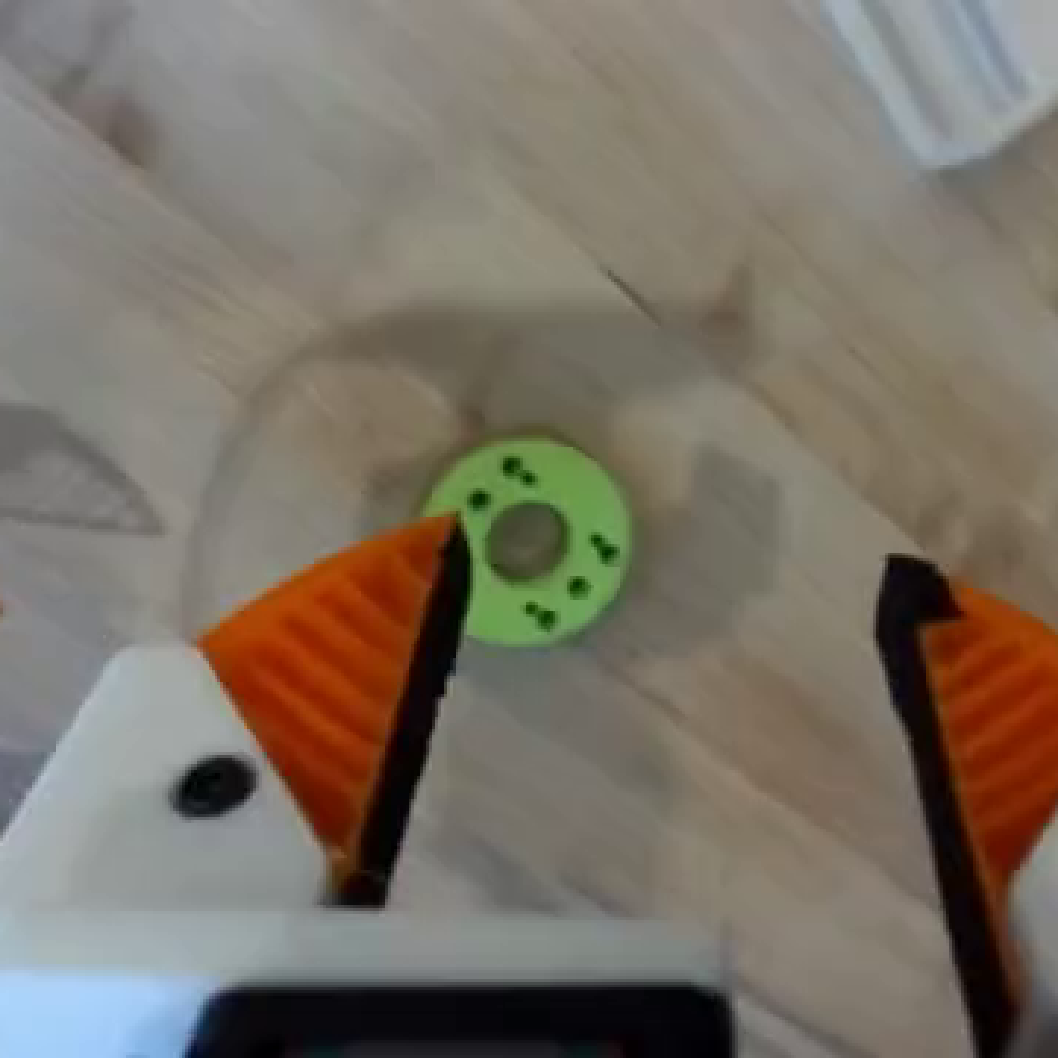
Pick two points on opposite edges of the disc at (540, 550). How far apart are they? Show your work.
Actual span ≈ 8.7 cm
Edges: (502, 442), (571, 636)
Apparent span = sqrt((571 - 502)^2 + (636 - 442)^2) = 206 px
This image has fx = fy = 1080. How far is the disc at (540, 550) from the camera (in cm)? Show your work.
Distance = focal length * actual span / apparent span = 1080 * 8.7 / 206 = 45.6 cm
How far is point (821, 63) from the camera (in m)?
0.470
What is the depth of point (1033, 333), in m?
0.513
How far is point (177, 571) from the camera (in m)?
0.435
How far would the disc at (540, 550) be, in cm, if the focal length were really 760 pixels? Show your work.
Distance = focal length * actual span / apparent span = 760 * 8.7 / 206 = 32.1 cm
